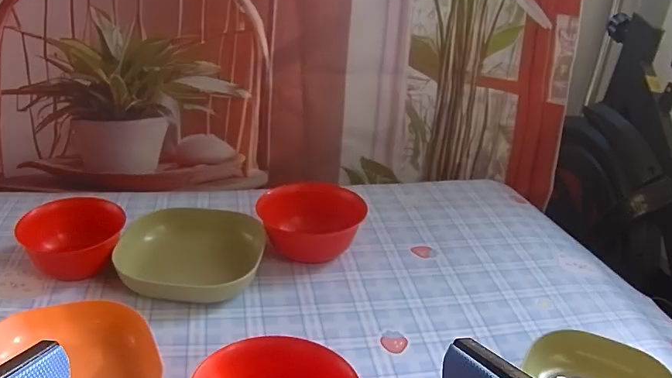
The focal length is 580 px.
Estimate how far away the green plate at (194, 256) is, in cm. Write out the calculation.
Actual size ~ 14.8 cm
Opposite edges: (115, 248), (259, 260)
Size in the image = sqrt((259 - 115)**2 + (260 - 248)**2) = 144 px
Distance from the camera = focal length * actual size / size in the image = 580 * 14.8 / 144 = 59.6 cm
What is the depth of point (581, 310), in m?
0.53
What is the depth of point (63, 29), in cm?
75.4
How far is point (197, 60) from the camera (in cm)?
80.0
